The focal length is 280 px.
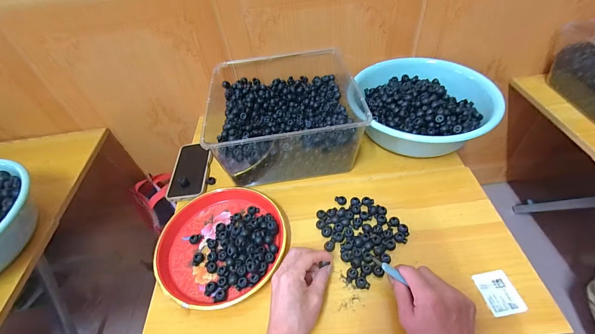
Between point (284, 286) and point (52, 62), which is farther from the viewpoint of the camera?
point (52, 62)

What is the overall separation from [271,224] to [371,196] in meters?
0.194

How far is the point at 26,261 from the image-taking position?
50.1cm

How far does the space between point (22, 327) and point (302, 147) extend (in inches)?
42.18

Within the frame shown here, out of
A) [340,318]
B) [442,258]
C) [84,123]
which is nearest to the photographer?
[340,318]

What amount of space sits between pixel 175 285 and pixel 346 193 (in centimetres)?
33.4

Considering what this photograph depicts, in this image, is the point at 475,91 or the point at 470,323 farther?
the point at 475,91

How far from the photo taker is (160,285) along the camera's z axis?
445mm

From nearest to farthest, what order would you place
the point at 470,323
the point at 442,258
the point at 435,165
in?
the point at 470,323 → the point at 442,258 → the point at 435,165

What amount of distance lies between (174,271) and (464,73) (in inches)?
26.50

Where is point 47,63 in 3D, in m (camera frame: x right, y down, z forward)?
(-0.527, -0.218, 0.597)

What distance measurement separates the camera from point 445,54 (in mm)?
662

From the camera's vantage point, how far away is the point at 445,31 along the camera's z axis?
62.7cm

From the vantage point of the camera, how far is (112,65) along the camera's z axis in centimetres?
63.1

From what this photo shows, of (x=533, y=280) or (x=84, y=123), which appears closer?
(x=533, y=280)

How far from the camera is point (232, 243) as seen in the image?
0.485 meters

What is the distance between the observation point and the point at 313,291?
0.385 meters

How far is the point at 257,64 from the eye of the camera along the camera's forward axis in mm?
665

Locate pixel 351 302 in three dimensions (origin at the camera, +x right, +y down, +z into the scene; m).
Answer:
(0.080, 0.202, 0.421)

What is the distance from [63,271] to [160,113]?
0.661 m

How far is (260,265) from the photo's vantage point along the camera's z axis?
1.496 ft

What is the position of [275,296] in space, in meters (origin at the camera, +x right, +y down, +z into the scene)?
(-0.029, 0.176, 0.383)

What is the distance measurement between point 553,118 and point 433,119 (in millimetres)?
318
